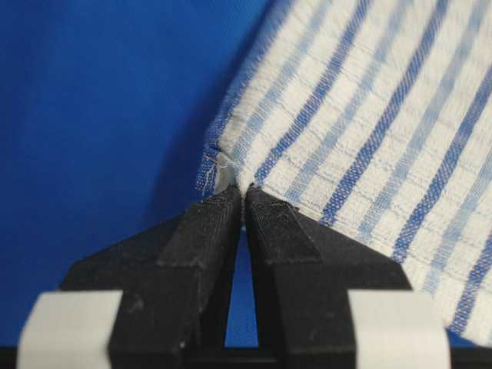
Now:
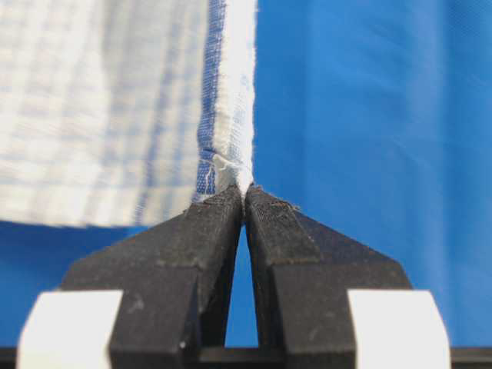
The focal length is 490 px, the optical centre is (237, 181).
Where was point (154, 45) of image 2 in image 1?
out of view
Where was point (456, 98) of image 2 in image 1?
out of view
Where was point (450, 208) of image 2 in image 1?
out of view
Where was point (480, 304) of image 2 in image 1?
out of view
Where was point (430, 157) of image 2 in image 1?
out of view
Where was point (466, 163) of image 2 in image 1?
out of view
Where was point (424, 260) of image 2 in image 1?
out of view
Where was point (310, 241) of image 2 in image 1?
on the gripper
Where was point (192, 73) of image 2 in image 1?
out of view
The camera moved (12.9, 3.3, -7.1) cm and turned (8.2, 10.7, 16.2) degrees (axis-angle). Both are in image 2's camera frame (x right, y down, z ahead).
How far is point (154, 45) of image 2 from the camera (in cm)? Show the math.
In image 1: out of view, so can't triangulate
Depth by eye ≈ 26.1 cm
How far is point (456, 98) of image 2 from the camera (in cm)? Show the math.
In image 1: out of view, so can't triangulate
Depth by eye ≈ 25.0 cm
